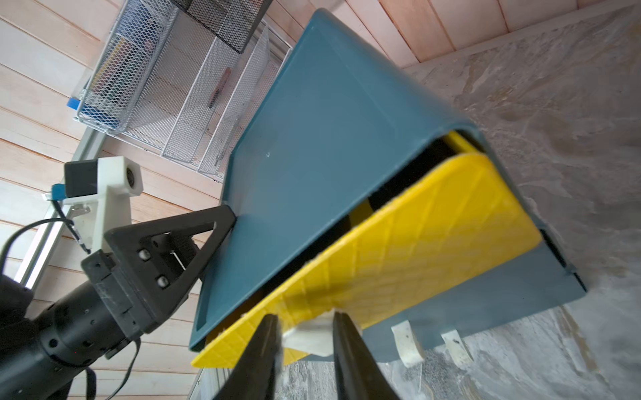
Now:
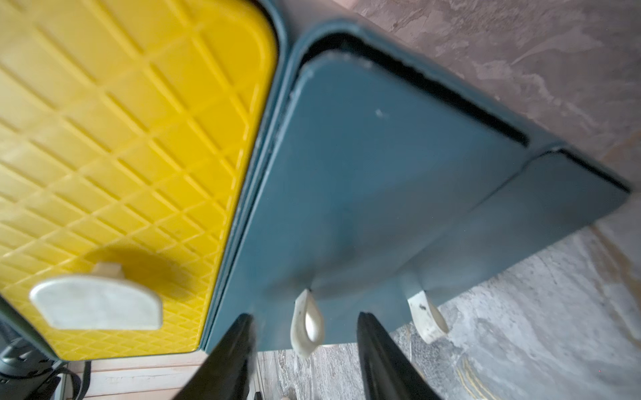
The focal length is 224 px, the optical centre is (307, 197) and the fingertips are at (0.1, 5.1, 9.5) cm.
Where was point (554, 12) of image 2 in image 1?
[545, 165]
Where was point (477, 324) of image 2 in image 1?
[479, 355]
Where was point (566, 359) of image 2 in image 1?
[538, 381]
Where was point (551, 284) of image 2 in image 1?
[532, 333]
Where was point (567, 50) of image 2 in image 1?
[552, 192]
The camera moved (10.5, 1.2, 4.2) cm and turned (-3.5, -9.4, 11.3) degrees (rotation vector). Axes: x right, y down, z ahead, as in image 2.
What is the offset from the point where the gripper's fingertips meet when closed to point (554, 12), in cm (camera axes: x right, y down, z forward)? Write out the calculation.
Same point in image 1: (545, 165)
Lens distortion: small
With the camera's turn undone = (545, 165) rotated by (3.5, 9.4, -11.3) degrees = (631, 80)
Shift in x = 631 - 554 = 77 px
Pixels from centre = 631 - 307 = 324 px
Depth = (focal length × move right - pixels from centre × move ahead) / shift = (224 × 10.5 - 324 × 4.2) / 77 = (2352 - 1360.8) / 77 = 991.2 / 77 = 12.9 cm
Right of the camera ≈ 14.2 cm
Down from the camera ≈ -9.9 cm
Offset = (right, down, depth) - fingertips = (14.2, -9.9, 12.9) - (0.1, 5.1, 9.5) = (14.1, -15.0, 3.4) cm
Between the fingers? no
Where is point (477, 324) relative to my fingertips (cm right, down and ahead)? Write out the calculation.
Same point in image 1: (479, 355)
Lens distortion: small
With the camera's turn undone = (479, 355) rotated by (3.5, 9.4, -11.3) degrees = (570, 315)
Shift in x = 570 - 477 = 93 px
Pixels from centre = 570 - 307 = 263 px
Depth = (focal length × move right - pixels from centre × move ahead) / shift = (224 × 10.5 - 263 × 4.2) / 93 = (2352 - 1104.6) / 93 = 1247.4 / 93 = 13.4 cm
Right of the camera ≈ 10.2 cm
Down from the camera ≈ 7.2 cm
Offset = (right, down, depth) - fingertips = (10.2, 7.2, 13.4) - (0.1, 5.1, 9.5) = (10.1, 2.1, 3.9) cm
Between the fingers? no
